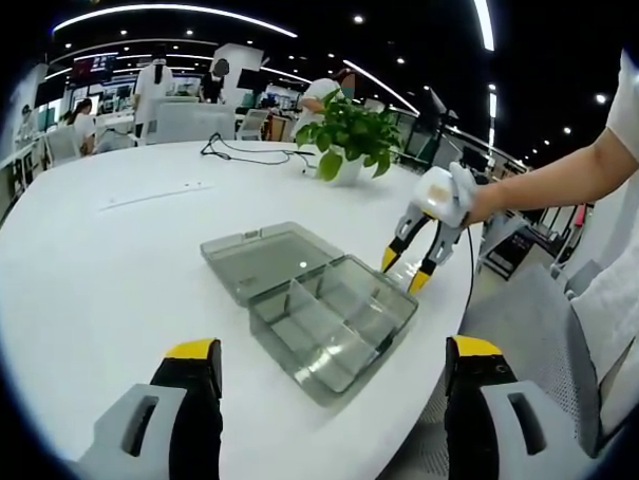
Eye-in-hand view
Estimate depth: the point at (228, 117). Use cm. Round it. 103 centimeters
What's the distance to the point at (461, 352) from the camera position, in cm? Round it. 8 centimeters
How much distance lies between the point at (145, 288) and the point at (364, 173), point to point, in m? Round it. 1.00 meters
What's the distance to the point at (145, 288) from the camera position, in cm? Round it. 20 centimeters
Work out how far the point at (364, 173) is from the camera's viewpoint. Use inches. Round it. 40 inches
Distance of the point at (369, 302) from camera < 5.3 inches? No
